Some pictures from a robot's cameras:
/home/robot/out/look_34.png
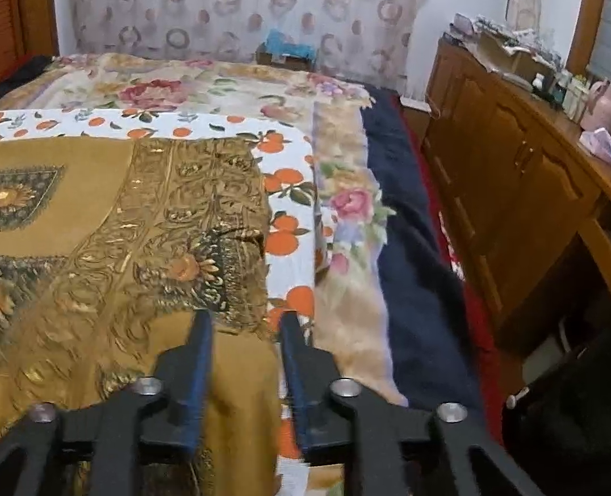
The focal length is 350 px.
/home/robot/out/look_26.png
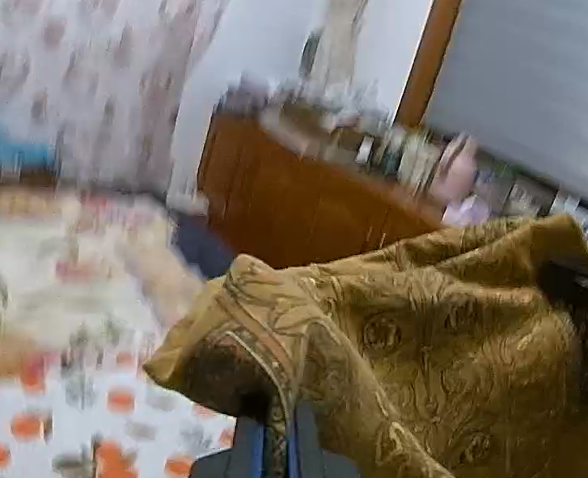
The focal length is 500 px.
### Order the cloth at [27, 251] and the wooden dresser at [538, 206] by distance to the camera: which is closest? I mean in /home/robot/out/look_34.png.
The cloth

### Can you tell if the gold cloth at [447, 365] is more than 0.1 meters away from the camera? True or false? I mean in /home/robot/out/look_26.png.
True

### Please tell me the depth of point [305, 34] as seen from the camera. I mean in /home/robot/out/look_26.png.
2.407 meters

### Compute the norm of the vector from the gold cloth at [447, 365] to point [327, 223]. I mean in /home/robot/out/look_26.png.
1.550 meters

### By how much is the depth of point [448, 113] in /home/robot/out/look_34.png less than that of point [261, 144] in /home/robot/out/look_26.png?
0.297 meters

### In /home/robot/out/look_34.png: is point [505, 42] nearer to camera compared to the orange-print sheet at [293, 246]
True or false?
False

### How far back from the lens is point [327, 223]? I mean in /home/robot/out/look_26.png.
1.744 meters

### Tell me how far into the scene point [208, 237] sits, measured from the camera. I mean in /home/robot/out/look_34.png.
0.224 meters

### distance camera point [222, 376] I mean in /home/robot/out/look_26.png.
0.120 meters

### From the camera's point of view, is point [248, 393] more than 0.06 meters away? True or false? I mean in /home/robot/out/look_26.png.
True

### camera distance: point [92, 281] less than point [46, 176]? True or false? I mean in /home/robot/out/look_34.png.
True

